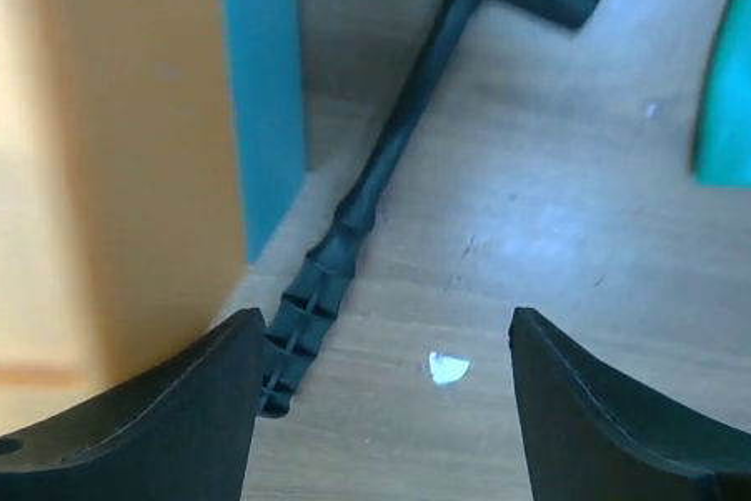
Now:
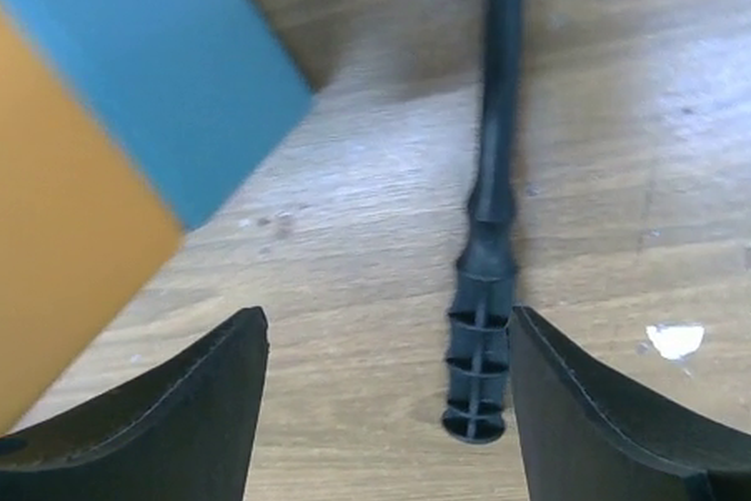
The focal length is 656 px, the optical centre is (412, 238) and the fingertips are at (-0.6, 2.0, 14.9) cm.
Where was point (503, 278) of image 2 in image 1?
[342, 276]
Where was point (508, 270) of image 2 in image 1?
[348, 271]
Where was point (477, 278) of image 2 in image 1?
[323, 270]
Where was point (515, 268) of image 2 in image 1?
[352, 273]
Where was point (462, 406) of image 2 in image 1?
[264, 381]
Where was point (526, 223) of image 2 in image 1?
[373, 242]
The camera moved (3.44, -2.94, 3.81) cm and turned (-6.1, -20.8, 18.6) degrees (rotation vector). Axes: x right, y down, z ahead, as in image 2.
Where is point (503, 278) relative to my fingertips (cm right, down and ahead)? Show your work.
Same point in image 1: (342, 276)
Lens distortion: small
Corrected for the turn = (342, 276) rotated by (6.1, 20.8, -18.6) degrees = (585, 188)
Disparity in y = 188 - 278 = -90 px
Pixels from centre = 188 - 238 = -50 px
Depth = (focal length · move down - pixels from centre · move ahead) / disparity = (656 · (-2.94) - (-50) · 3.81) / (-90) = (-1928.64 - (-190.5)) / (-90) = -1738.14 / (-90) = 19.3 cm
Right of the camera = (x - centre x) · depth / focal length = (503 - 412) · 19.3 / 656 = 2.7 cm
Down from the camera = (y - centre y) · depth / focal length = (278 - 238) · 19.3 / 656 = 1.2 cm
Offset = (right, down, depth) - fingertips = (2.7, 1.2, 19.3) - (-0.6, 2.0, 14.9) = (3.3, -0.8, 4.4) cm
Between the fingers? no
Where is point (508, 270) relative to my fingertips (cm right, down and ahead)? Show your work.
Same point in image 1: (348, 271)
Lens distortion: small
Corrected for the turn = (348, 271) rotated by (6.1, 20.8, -18.6) degrees = (589, 181)
Disparity in y = 181 - 270 = -89 px
Pixels from centre = 181 - 238 = -57 px
Depth = (focal length · move down - pixels from centre · move ahead) / disparity = (656 · (-2.94) - (-57) · 3.81) / (-89) = (-1928.64 - (-217.17)) / (-89) = -1711.47 / (-89) = 19.2 cm
Right of the camera = (x - centre x) · depth / focal length = (508 - 412) · 19.2 / 656 = 2.8 cm
Down from the camera = (y - centre y) · depth / focal length = (270 - 238) · 19.2 / 656 = 0.9 cm
Offset = (right, down, depth) - fingertips = (2.8, 0.9, 19.2) - (-0.6, 2.0, 14.9) = (3.4, -1.1, 4.3) cm
Between the fingers? no
